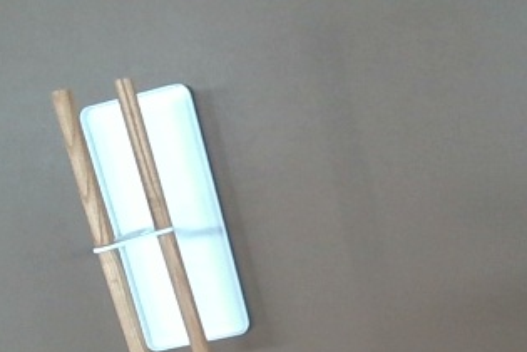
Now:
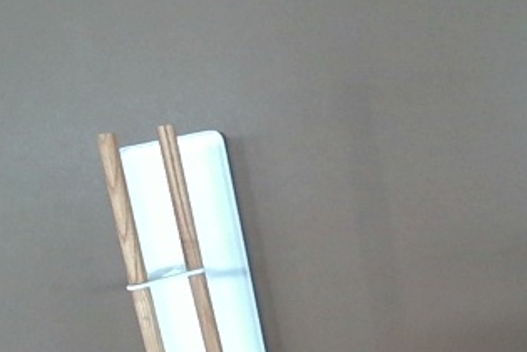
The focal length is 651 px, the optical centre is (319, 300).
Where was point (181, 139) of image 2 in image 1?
[144, 95]
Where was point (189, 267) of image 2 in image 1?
[158, 226]
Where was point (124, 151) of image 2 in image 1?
[87, 111]
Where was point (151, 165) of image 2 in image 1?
[113, 122]
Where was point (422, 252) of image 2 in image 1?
[402, 201]
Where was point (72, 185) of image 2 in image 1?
[38, 148]
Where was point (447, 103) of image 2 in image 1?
[421, 42]
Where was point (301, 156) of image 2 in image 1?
[272, 107]
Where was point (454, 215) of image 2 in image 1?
[433, 161]
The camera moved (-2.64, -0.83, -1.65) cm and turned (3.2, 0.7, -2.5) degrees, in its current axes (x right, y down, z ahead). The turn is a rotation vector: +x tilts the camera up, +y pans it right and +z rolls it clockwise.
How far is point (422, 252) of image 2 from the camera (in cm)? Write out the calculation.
In image 1: (402, 201)
Lens distortion: small
Corrected for the turn = (402, 201) rotated by (-3.2, -0.7, 2.5) degrees = (397, 242)
Parallax in x = 397 - 422 = -25 px
Pixels from centre = 397 - 319 = 78 px
Depth = (focal length × move right - pixels from centre × move ahead) / parallax = (651 × (-2.64) - 78 × (-1.65)) / (-25) = (-1718.64 - (-128.7)) / (-25) = -1589.94 / (-25) = 63.6 cm
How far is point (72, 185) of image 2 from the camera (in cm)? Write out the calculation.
In image 1: (38, 148)
Lens distortion: small
Corrected for the turn = (38, 148) rotated by (-3.2, -0.7, 2.5) degrees = (38, 173)
Parallax in x = 38 - 72 = -34 px
Pixels from centre = 38 - 319 = -281 px
Depth = (focal length × move right - pixels from centre × move ahead) / parallax = (651 × (-2.64) - (-281) × (-1.65)) / (-34) = (-1718.64 - 463.65) / (-34) = -2182.29 / (-34) = 64.2 cm
